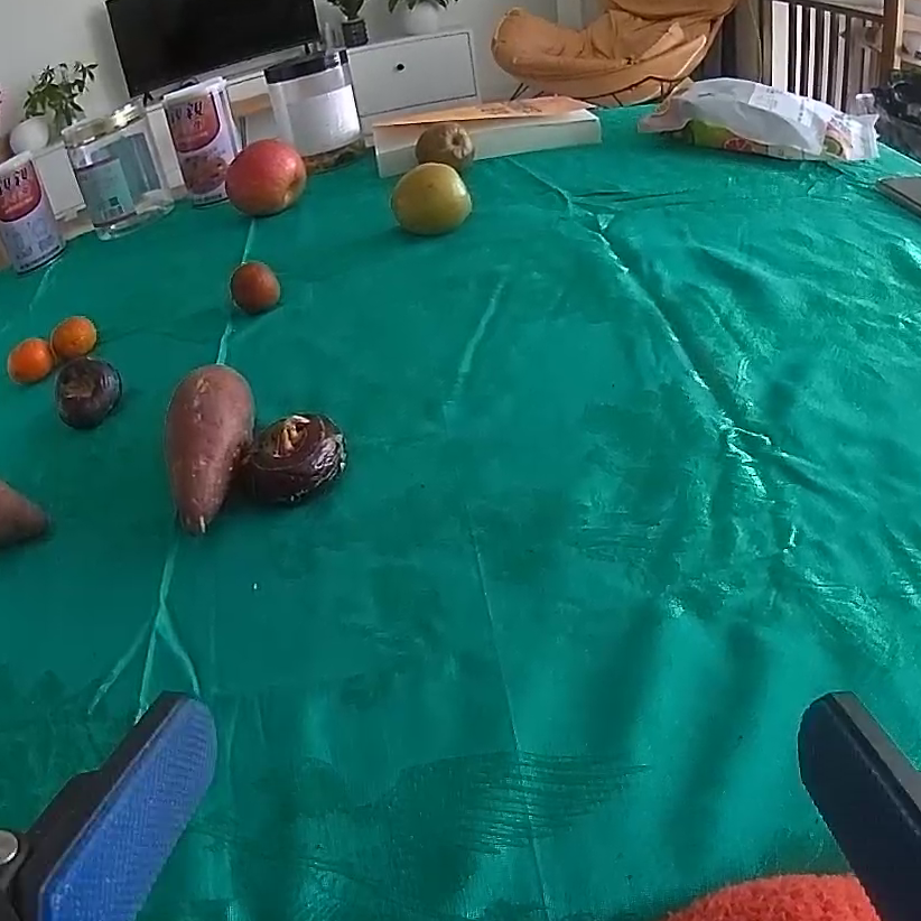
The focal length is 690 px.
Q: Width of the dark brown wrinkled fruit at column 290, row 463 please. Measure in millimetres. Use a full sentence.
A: Edge to edge, the dark brown wrinkled fruit at column 290, row 463 spans 46 millimetres.
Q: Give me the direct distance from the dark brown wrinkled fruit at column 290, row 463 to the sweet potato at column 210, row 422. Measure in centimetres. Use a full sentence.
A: As the crow flies, the dark brown wrinkled fruit at column 290, row 463 to the sweet potato at column 210, row 422 is 4.1 centimetres.
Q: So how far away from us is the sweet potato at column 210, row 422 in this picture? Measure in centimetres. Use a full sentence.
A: The camera is separated from the sweet potato at column 210, row 422 by 26.4 centimetres.
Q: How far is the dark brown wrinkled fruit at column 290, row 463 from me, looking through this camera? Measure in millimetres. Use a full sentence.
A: In camera coordinates, the dark brown wrinkled fruit at column 290, row 463 has a depth of 259 millimetres.
